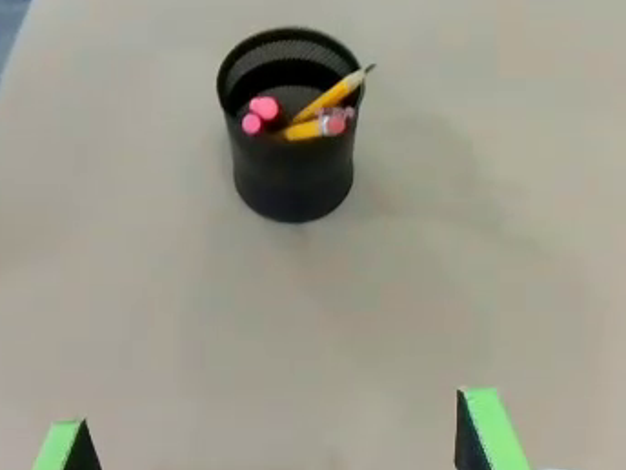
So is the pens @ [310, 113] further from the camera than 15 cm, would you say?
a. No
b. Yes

b

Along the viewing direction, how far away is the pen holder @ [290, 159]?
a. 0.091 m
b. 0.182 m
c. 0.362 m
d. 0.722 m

c

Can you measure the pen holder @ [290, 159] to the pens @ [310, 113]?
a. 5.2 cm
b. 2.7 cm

b

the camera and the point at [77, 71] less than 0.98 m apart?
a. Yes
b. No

a

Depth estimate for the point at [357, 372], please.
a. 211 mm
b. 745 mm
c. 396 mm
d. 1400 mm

c

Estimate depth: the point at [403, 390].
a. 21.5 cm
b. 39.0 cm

b

